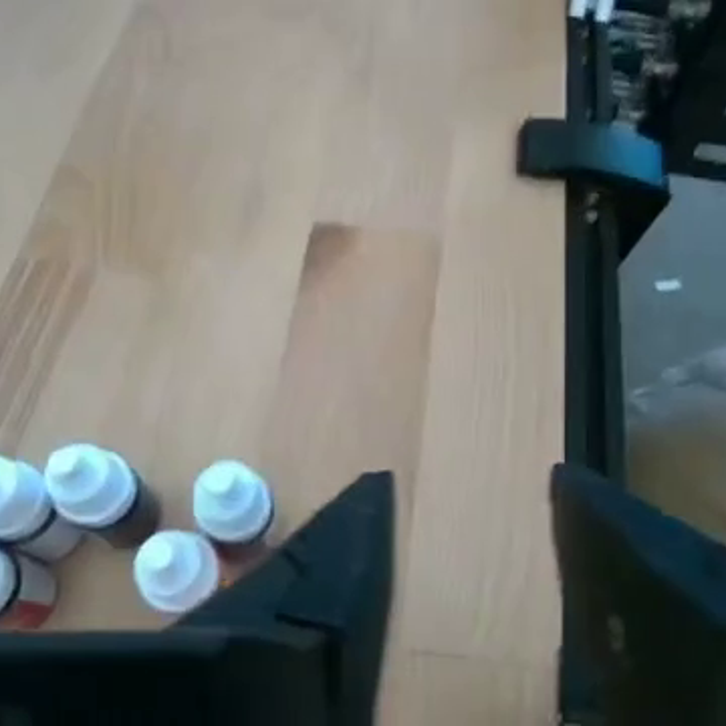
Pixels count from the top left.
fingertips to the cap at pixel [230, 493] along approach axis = 29 mm
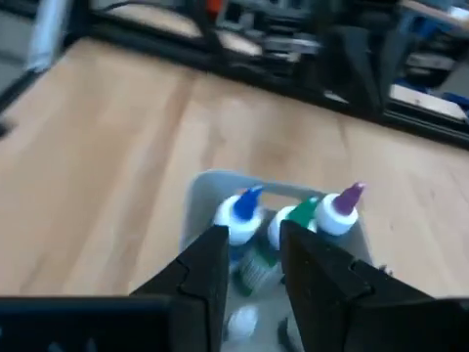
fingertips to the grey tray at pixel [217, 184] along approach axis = 126 mm
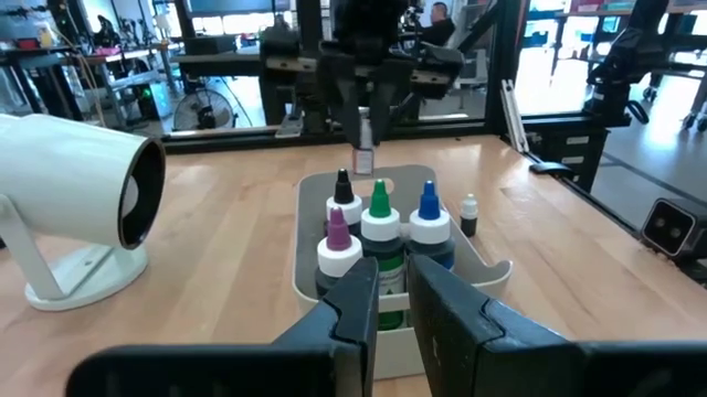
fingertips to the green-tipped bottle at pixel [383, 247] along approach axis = 119 mm
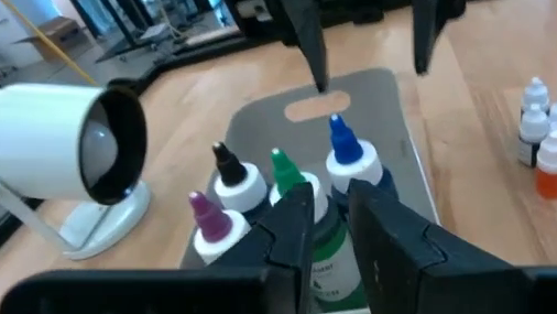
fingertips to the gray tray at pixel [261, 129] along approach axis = 206 mm
